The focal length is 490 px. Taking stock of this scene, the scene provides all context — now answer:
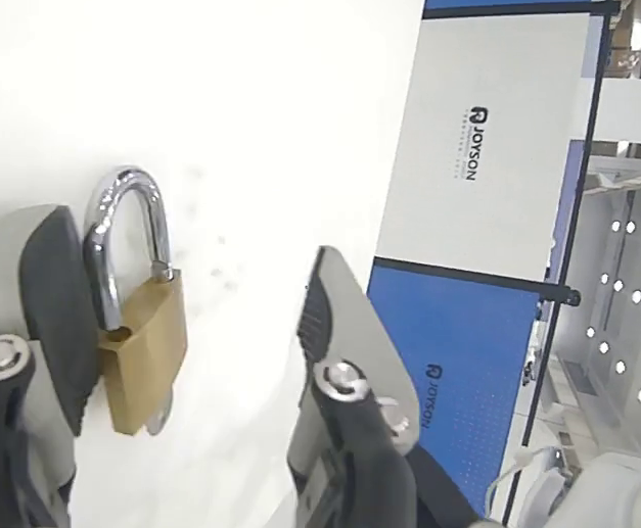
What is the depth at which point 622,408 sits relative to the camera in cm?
658.6

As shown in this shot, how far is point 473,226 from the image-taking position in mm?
2954

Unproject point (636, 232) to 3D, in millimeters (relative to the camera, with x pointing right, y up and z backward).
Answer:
(3582, 367, -6553)

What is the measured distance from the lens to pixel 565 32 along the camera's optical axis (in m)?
2.743

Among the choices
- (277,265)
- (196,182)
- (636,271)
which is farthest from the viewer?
(636,271)

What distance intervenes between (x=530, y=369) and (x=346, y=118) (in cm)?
300.3

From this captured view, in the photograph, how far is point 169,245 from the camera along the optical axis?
0.159 metres

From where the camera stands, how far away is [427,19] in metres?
2.940

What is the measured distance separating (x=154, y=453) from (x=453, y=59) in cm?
306.9

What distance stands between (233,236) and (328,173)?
0.448 feet

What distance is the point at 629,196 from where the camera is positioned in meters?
6.758

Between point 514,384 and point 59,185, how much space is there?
3.184 metres

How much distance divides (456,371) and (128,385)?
3145 mm

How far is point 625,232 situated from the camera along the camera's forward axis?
658.4cm

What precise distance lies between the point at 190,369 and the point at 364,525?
0.148m

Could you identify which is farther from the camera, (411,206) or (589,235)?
(589,235)

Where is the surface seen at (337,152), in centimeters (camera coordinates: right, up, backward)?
(1.1, 7.6, -34.8)

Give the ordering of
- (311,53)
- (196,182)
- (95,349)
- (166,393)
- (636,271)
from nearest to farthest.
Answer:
(95,349) → (166,393) → (196,182) → (311,53) → (636,271)

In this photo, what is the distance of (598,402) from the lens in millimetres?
6490

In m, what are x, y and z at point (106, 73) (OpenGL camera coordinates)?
(-0.056, 0.052, -0.120)

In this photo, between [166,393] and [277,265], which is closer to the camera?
[166,393]

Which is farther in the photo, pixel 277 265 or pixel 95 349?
pixel 277 265

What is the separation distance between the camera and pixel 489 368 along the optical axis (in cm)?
304.8
